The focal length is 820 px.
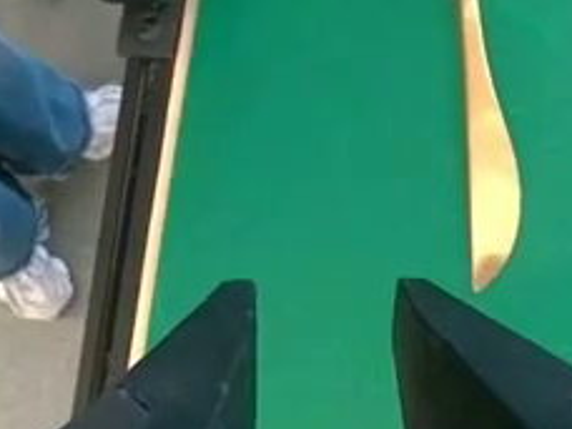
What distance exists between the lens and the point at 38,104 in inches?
40.44

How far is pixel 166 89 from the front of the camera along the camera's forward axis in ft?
0.954

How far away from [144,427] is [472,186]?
0.649 ft

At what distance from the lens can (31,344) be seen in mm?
1217

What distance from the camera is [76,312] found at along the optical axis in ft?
3.910

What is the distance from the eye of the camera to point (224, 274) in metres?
0.280

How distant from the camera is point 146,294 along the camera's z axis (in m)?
0.288

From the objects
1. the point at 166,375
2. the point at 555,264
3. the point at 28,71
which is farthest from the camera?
the point at 28,71

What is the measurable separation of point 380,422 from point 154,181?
0.369 ft

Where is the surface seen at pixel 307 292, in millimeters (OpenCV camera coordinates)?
(7, 25, 269)

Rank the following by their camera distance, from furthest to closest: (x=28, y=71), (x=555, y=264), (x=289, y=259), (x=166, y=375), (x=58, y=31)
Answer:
(x=58, y=31) > (x=28, y=71) > (x=289, y=259) > (x=555, y=264) > (x=166, y=375)

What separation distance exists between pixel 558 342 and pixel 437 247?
44 mm

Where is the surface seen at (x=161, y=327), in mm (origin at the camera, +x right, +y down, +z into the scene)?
(-43, 39, 287)

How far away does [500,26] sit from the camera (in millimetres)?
251

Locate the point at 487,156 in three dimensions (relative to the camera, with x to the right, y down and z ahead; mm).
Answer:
(61, -18, 250)

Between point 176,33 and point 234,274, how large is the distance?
0.289ft

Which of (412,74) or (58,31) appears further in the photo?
(58,31)

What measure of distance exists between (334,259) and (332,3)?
85 millimetres

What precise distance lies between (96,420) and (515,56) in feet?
0.690

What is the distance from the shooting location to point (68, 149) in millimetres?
1115

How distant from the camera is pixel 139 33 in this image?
0.295 m

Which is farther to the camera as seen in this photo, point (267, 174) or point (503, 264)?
point (267, 174)

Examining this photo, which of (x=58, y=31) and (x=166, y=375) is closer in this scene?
(x=166, y=375)
